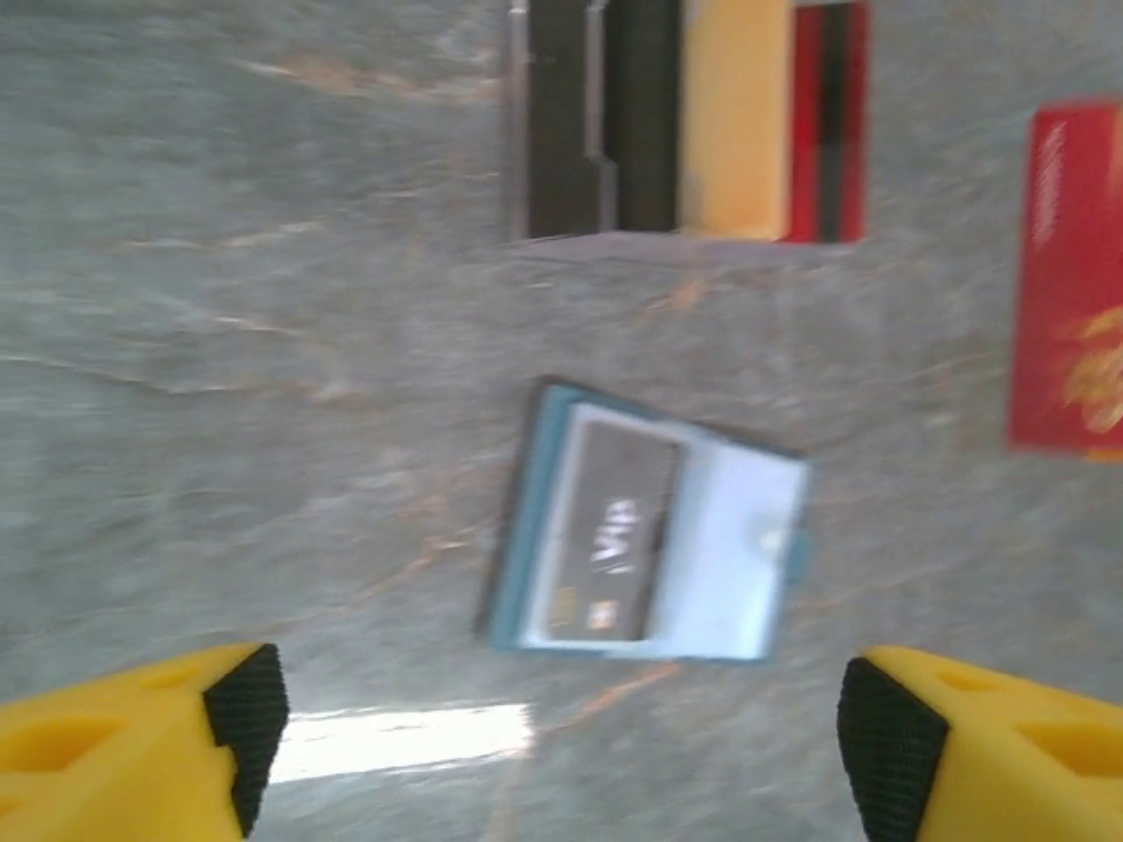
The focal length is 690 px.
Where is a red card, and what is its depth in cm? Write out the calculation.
Location: (1071, 271)
Edges: (1065, 102), (1065, 451)
Size in pixels = 451 - 102 = 349 px
Real size: about 8.6 cm
Distance from the camera = focal length * real size / size in pixels = 690 * 8.6 / 349 = 17.0 cm
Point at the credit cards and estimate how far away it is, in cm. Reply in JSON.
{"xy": [686, 120], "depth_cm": 23.2}
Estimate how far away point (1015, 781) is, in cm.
6.0
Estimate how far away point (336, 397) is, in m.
0.231
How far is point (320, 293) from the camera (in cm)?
22.6
